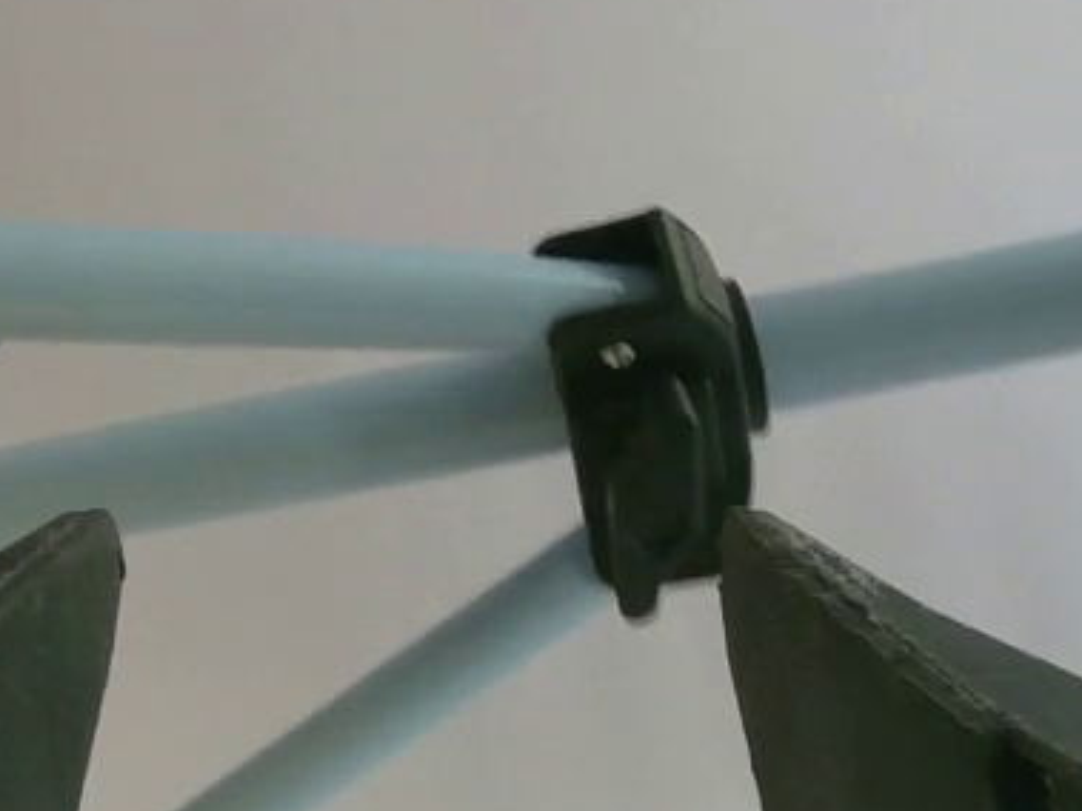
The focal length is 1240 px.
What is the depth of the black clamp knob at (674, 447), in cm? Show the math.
True span ≈ 5.1 cm
Endpoints: (626, 217), (701, 574)
Span in the image = √((701 − 626)² + (574 − 217)²) = 365 px
Distance from the camera = focal length × true span / span in the image = 1240 × 5.1 / 365 = 17.3 cm
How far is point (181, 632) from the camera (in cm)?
42.8
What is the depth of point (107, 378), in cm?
44.8
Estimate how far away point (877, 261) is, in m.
0.430
